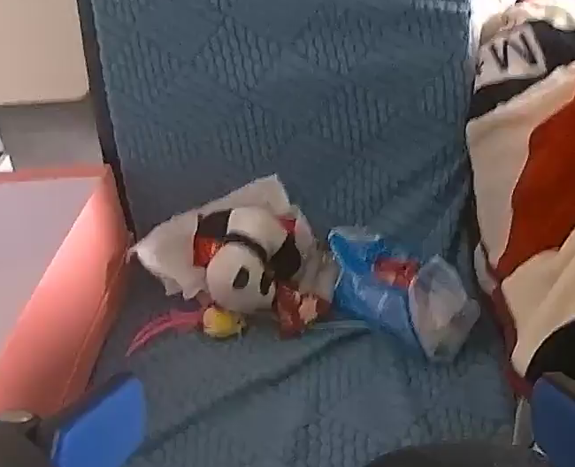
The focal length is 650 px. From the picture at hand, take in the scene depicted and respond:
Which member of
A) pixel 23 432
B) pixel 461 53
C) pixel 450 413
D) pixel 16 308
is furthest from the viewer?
pixel 16 308

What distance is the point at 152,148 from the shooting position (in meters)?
0.641

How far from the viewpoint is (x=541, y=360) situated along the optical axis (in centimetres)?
34.1

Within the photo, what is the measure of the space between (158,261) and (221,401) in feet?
0.537

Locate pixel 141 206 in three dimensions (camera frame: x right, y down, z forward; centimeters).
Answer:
(-15.3, -2.8, 67.7)

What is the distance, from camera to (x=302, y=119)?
611mm

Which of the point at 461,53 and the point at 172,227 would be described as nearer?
the point at 461,53

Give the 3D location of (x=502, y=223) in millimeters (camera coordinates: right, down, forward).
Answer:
(169, -8, 501)

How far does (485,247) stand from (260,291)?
0.663 feet

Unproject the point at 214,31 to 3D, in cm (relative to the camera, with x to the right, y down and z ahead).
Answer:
(-6.8, -18.3, 57.7)

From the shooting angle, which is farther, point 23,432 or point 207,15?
point 207,15

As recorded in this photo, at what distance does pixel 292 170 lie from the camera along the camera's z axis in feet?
2.090

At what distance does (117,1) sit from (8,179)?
23.6cm

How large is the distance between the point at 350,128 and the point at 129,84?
0.217 metres

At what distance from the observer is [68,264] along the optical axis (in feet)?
1.781

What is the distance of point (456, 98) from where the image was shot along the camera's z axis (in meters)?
0.582

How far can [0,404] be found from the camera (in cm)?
41.8

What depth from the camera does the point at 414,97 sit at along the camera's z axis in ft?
1.924

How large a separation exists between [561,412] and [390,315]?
16.70 inches

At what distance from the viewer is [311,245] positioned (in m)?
0.659

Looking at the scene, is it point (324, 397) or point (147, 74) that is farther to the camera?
point (147, 74)

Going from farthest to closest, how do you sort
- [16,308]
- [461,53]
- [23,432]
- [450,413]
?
[16,308] → [461,53] → [450,413] → [23,432]

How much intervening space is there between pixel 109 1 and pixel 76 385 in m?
0.348
